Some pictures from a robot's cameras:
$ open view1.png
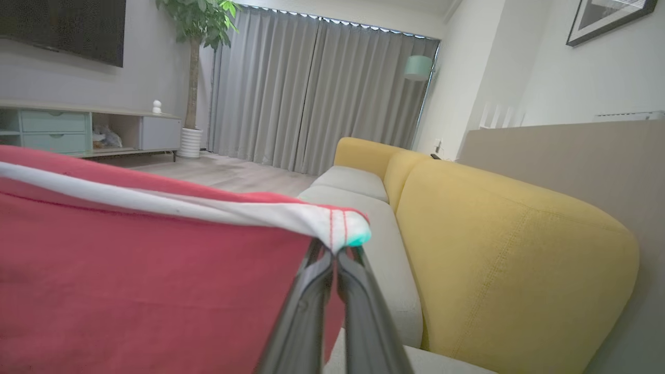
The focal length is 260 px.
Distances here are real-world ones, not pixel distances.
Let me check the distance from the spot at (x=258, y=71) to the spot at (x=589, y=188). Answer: 3.84m
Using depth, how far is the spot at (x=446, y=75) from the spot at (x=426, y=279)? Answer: 2.43m
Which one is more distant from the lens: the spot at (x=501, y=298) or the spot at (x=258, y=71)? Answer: the spot at (x=258, y=71)
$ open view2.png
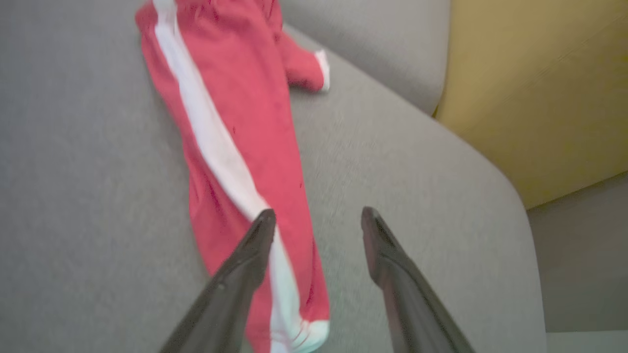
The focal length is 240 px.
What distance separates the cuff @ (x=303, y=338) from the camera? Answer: 0.15m
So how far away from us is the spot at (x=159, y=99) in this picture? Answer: 0.20m
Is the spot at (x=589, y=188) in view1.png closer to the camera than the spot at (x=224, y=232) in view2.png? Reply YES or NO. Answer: NO
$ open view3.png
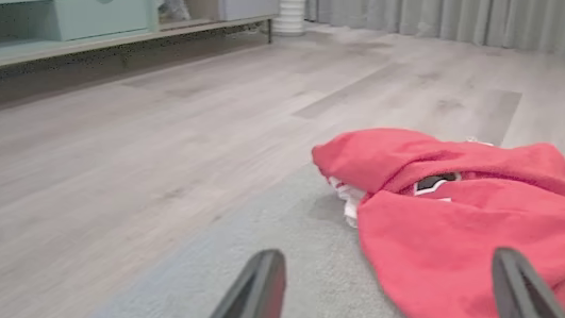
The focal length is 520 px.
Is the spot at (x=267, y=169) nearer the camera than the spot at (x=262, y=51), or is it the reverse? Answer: the spot at (x=267, y=169)
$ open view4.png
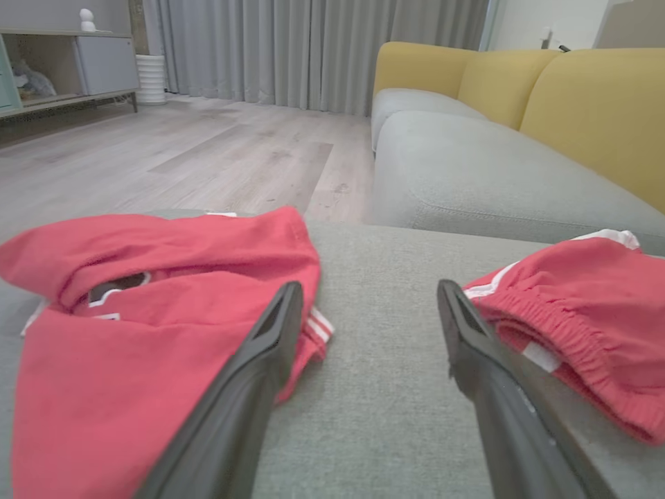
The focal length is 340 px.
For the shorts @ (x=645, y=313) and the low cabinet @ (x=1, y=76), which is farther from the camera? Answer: the low cabinet
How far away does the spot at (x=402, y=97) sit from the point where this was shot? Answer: 1.92m
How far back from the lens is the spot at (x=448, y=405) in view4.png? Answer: 0.17m
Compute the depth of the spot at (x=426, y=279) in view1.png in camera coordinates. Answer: 0.78m
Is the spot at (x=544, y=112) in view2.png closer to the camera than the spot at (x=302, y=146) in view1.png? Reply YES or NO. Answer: YES
